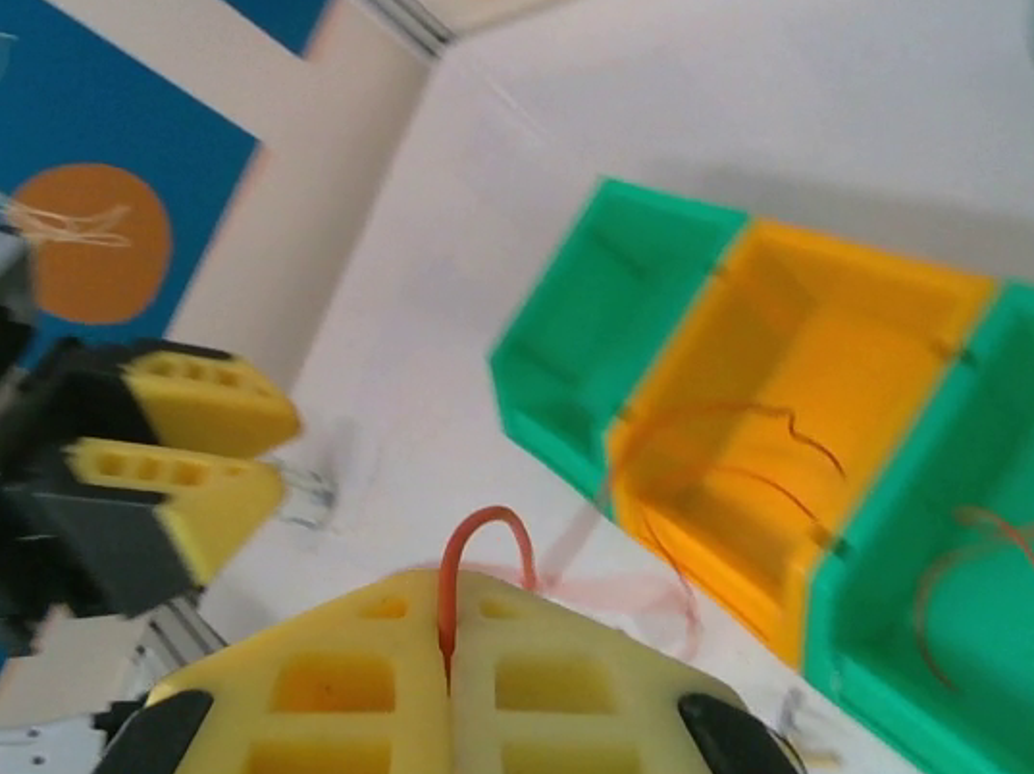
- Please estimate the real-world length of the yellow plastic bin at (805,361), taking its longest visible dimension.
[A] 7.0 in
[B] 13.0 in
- [A] 7.0 in
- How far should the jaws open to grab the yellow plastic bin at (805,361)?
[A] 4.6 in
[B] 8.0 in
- [A] 4.6 in
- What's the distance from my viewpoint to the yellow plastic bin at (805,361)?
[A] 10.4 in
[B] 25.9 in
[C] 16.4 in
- [C] 16.4 in
